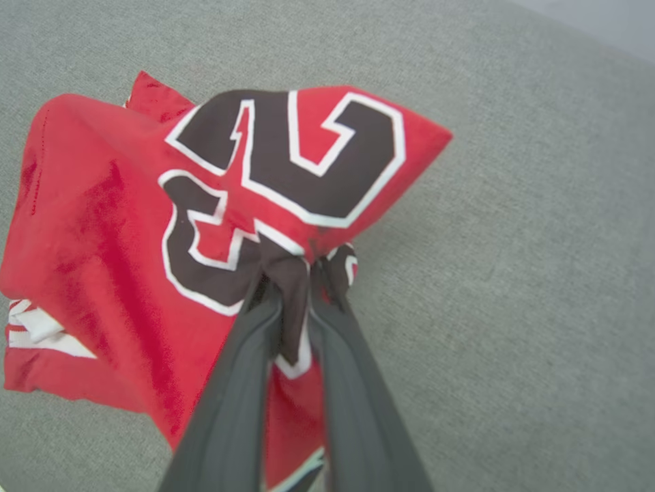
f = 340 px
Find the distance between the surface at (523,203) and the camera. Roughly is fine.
206 mm.

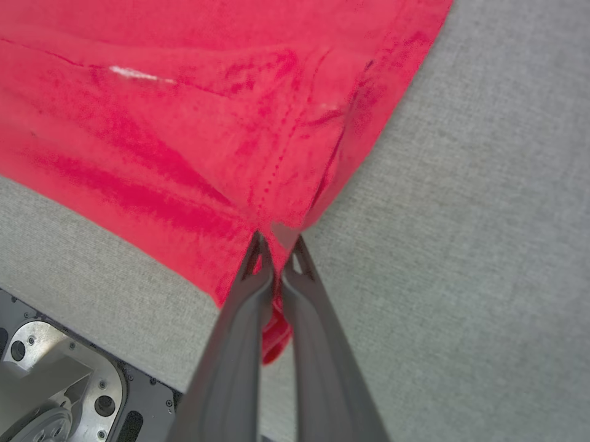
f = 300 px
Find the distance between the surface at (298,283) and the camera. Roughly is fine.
79 mm.

